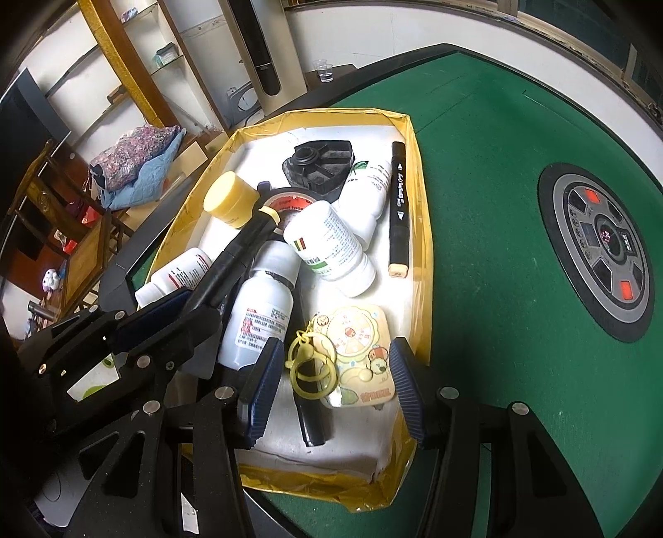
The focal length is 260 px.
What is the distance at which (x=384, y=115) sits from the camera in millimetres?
189

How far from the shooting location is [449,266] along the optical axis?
0.17 meters

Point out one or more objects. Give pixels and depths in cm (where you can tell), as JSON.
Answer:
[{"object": "short black tube", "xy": [312, 418], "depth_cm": 12.9}, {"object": "red-printed label", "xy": [256, 323], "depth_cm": 12.3}, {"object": "translucent yellow plastic keyring clip", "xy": [304, 351]}, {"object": "green-banded label", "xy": [327, 248], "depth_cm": 13.5}, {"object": "red-striped label", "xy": [182, 273], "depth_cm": 14.6}, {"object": "round socket", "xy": [317, 165], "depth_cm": 19.4}]

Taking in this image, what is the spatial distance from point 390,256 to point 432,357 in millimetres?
71

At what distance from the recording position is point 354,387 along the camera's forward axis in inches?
5.06

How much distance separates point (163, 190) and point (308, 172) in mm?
1327

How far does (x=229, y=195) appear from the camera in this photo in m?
0.17

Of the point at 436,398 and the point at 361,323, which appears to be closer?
the point at 436,398

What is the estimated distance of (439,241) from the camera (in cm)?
17.7

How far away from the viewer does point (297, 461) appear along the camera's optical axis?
126 millimetres

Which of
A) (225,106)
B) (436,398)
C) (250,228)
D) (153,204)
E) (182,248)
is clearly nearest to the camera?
(436,398)

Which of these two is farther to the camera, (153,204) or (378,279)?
(153,204)

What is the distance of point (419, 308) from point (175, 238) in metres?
0.18

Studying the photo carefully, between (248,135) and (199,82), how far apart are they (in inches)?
60.44

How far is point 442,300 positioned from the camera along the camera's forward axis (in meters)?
0.16

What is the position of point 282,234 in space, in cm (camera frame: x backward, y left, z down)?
(-16.2, 3.3, -3.0)

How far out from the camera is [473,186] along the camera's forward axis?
19.3 centimetres

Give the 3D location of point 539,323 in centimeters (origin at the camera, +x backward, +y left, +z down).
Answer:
(-13.9, -15.0, 3.1)
